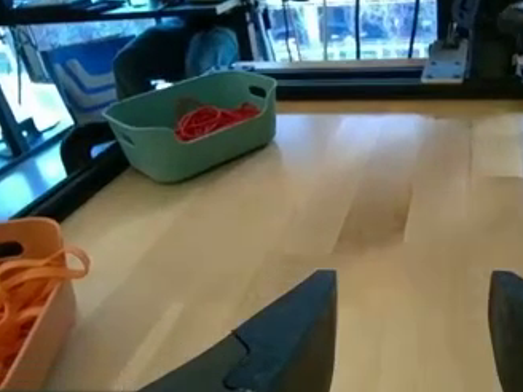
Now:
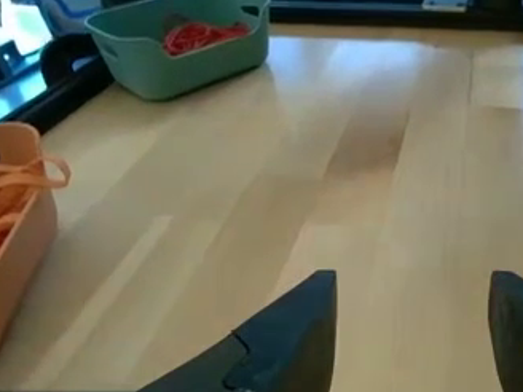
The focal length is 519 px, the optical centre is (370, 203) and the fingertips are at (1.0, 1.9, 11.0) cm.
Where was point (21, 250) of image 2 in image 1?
[43, 343]
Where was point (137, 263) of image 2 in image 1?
[152, 354]
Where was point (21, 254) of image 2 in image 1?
[42, 346]
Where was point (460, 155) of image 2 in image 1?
[463, 227]
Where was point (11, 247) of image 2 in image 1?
[34, 340]
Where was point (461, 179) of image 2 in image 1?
[466, 251]
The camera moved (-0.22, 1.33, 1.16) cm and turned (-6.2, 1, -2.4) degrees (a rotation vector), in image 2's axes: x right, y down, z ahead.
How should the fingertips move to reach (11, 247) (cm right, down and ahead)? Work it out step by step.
Same point in image 1: (34, 340)
Lens distortion: small, but the point shifts too little to triangulate reliably
Depth by eye ≈ 24.6 cm
Right of the camera ≈ -17.2 cm
Down from the camera ≈ 2.2 cm
Offset = (right, down, depth) - fingertips = (-17.2, 2.2, 24.6) - (1.0, 1.9, 11.0) = (-18.2, 0.3, 13.6) cm
Between the fingers? no
